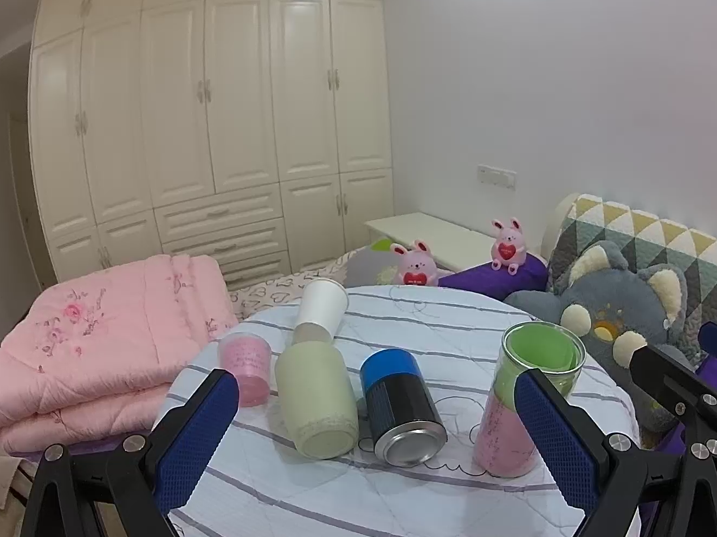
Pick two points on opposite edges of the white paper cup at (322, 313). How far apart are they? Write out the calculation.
Physical span ≈ 6.1 cm
Opposite edges: (300, 308), (342, 318)
Apparent span = √((342 − 300)² + (318 − 308)²) = 43 px
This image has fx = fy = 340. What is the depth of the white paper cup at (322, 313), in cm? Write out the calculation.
Depth = focal length × physical span ÷ apparent span = 340 × 6.1 ÷ 43 = 48.2 cm
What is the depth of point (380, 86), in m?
2.004
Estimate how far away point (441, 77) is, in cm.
157.0
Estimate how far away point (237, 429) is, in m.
0.311
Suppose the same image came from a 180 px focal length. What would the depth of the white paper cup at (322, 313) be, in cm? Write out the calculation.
Depth = focal length × physical span ÷ apparent span = 180 × 6.1 ÷ 43 = 25.5 cm
